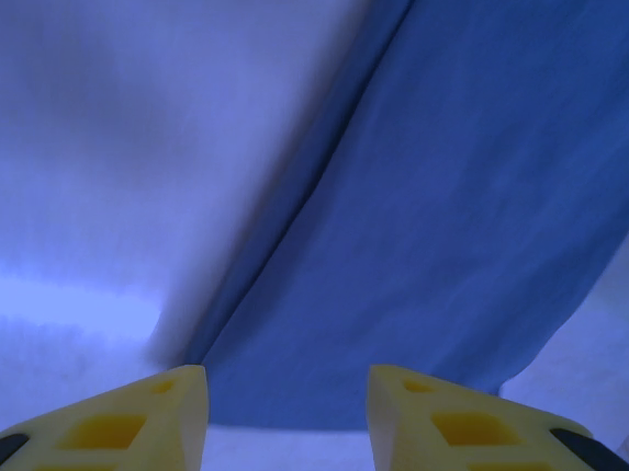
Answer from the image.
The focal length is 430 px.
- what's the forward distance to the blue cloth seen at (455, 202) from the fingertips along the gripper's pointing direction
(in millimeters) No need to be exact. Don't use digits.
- one hundred eleven millimetres
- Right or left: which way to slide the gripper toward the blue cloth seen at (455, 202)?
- right
